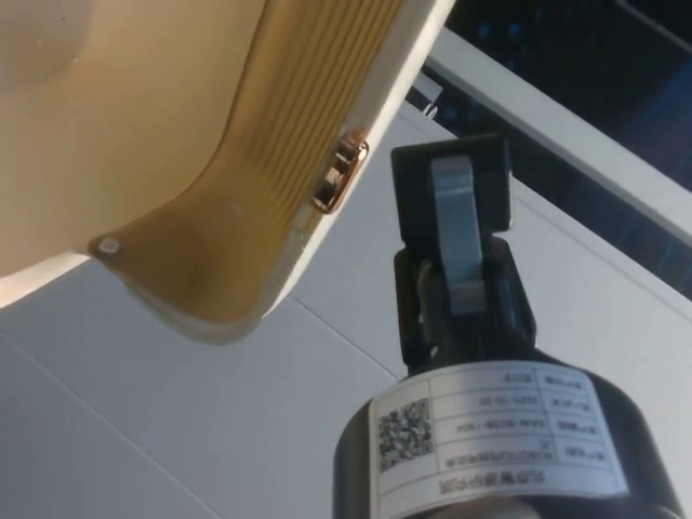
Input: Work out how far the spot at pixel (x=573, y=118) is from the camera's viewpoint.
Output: 166.3cm
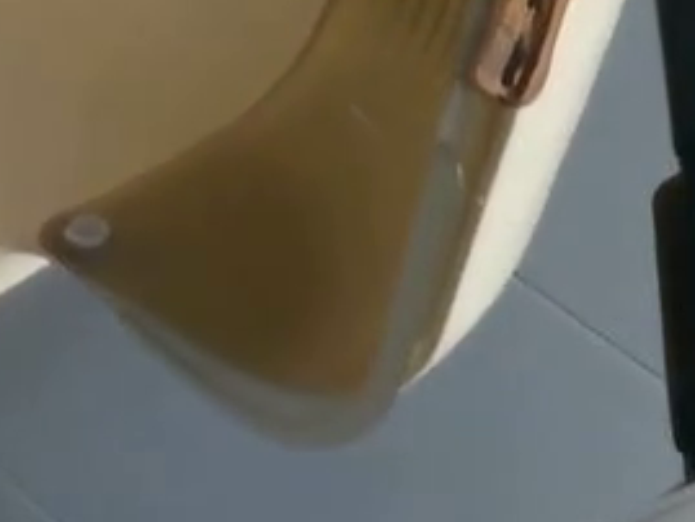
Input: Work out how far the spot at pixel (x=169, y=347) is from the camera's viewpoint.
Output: 43.4cm
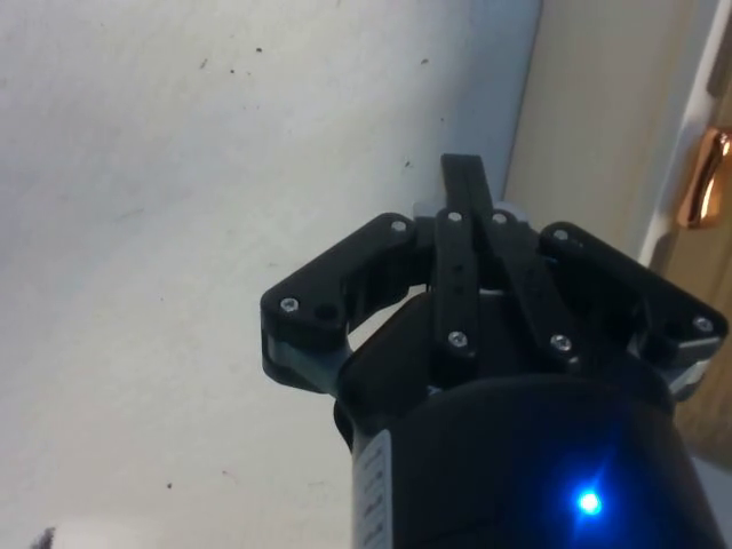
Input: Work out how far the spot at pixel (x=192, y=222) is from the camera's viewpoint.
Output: 36.3cm
